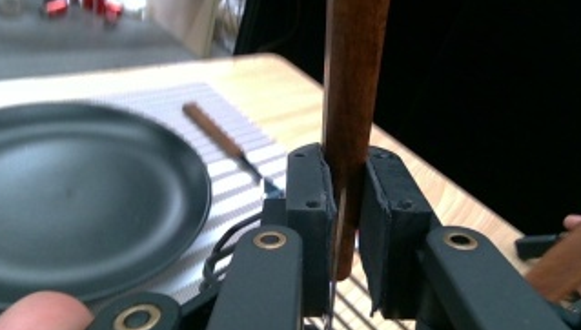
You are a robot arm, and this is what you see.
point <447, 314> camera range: 6.3 centimeters
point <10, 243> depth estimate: 26.9 centimeters
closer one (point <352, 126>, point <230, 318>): point <230, 318>
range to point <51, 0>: 204.6 centimeters
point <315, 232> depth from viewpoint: 7.8 centimeters
